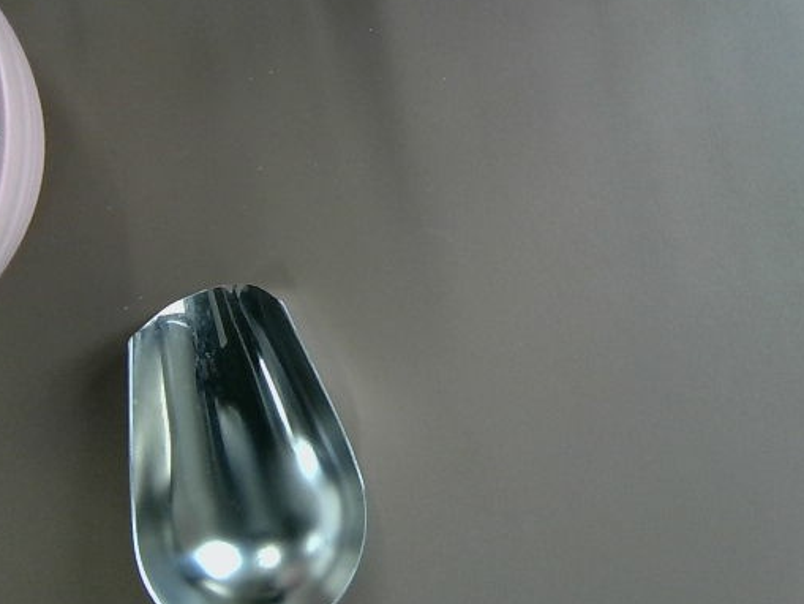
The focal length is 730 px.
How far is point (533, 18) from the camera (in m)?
0.349
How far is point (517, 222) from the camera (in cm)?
34.8
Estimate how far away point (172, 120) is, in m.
0.341
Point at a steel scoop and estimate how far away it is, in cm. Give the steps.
Position in the image: (248, 505)
Edges: (130, 447), (349, 447)
Apparent size = 349 - 130 = 219 px
Real size ≈ 9.4 cm
Depth = focal length * real size / apparent size = 730 * 9.4 / 219 = 31.3 cm
